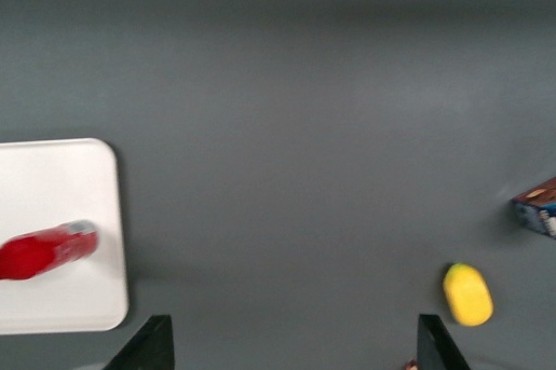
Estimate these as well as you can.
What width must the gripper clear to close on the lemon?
About 5.4 centimetres.
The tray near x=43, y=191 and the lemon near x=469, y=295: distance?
About 59.2 centimetres.
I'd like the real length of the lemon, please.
About 8.1 centimetres.
